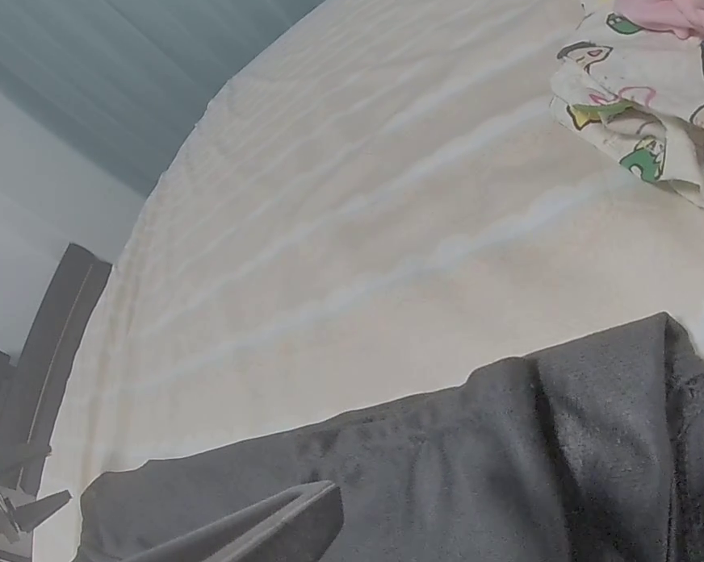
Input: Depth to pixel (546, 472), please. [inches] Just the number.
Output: 4.6
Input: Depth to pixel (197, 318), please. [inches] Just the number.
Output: 17.1
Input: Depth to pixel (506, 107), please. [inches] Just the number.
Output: 9.1
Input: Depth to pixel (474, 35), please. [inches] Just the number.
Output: 12.4
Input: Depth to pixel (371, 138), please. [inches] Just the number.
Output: 13.4
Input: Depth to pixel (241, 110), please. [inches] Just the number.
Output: 34.2
